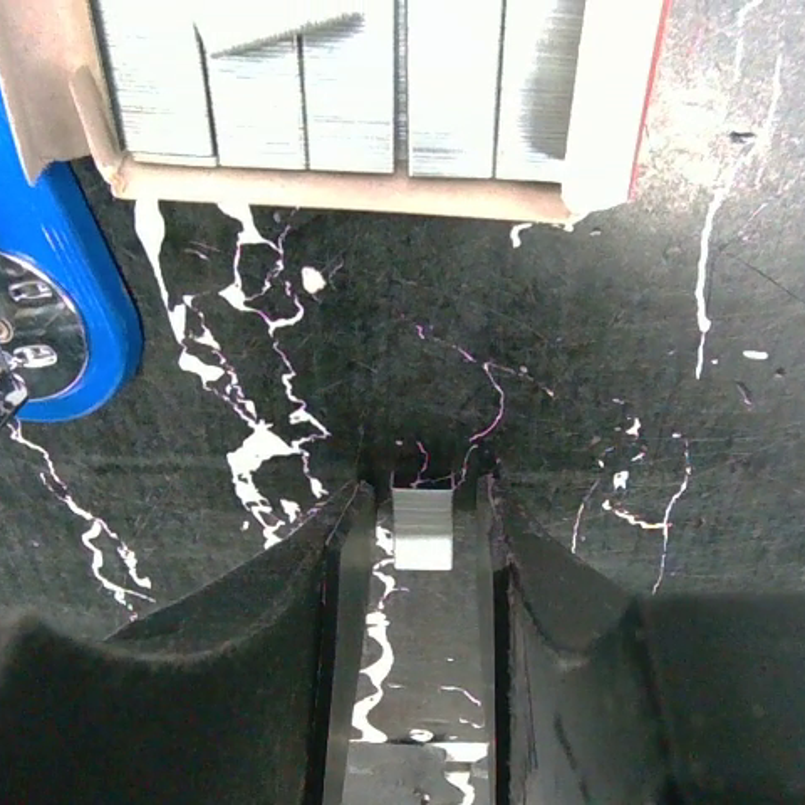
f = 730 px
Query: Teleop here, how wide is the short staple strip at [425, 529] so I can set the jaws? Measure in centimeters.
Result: 1.3 cm
